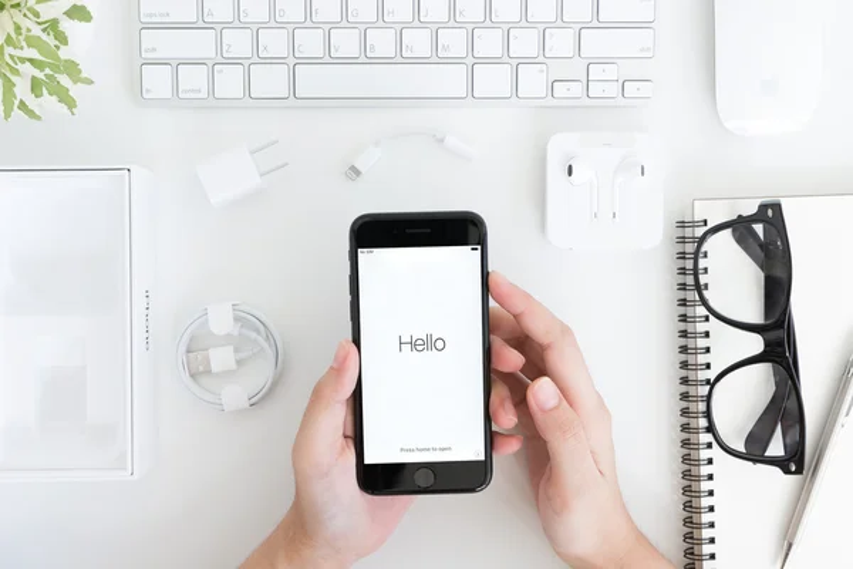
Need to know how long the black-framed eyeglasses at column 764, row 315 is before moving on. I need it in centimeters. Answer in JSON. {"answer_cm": 13.3}
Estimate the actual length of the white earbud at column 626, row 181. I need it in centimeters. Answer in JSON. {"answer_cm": 3.5}
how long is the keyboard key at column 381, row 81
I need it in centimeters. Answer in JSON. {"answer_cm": 9.2}
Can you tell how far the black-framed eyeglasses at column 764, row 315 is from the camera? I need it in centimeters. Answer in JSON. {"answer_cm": 59.1}
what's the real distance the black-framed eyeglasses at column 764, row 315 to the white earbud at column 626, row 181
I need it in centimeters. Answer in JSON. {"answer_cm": 10.5}
